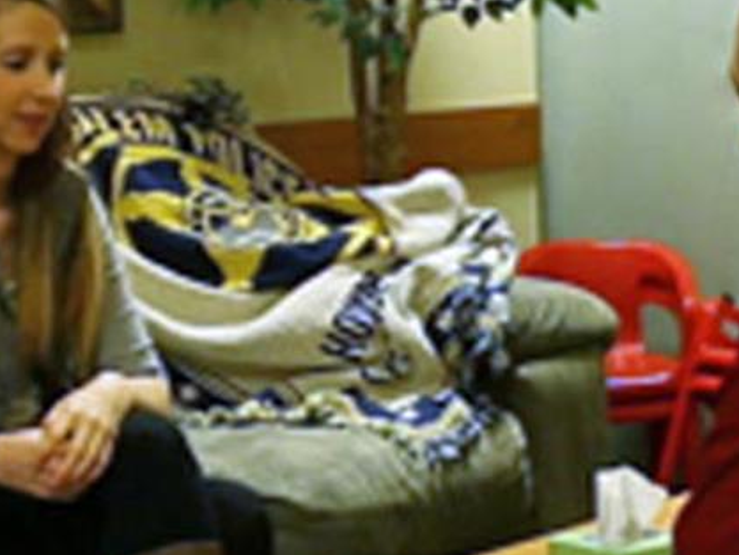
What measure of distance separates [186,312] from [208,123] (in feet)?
1.55

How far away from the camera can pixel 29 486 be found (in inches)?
115

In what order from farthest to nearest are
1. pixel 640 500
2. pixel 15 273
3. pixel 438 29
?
1. pixel 438 29
2. pixel 15 273
3. pixel 640 500

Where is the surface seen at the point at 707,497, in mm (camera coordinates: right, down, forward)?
(224, 145, 1592)

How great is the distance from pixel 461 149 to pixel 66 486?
220 cm

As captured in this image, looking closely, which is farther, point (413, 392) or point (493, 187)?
point (493, 187)

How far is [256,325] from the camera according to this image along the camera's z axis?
12.1 ft

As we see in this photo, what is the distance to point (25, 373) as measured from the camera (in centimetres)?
307

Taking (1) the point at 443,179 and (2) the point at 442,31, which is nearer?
(1) the point at 443,179

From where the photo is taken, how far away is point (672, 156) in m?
5.08

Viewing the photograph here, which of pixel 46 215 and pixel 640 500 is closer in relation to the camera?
pixel 640 500

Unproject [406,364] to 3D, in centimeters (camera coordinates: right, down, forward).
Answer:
(6, 13, 368)

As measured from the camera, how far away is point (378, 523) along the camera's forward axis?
11.1 feet

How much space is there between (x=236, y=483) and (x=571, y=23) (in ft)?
7.29

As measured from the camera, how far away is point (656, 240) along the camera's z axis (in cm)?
515

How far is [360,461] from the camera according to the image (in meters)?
3.43

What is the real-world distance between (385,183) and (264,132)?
25 centimetres

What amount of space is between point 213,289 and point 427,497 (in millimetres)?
508

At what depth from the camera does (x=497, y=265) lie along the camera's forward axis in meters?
3.89

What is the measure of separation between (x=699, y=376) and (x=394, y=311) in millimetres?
1013

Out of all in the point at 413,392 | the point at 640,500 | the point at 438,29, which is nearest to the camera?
the point at 640,500

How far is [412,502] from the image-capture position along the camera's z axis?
344cm

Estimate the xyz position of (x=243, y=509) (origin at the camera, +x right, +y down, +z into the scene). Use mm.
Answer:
(-164, 302, 3158)
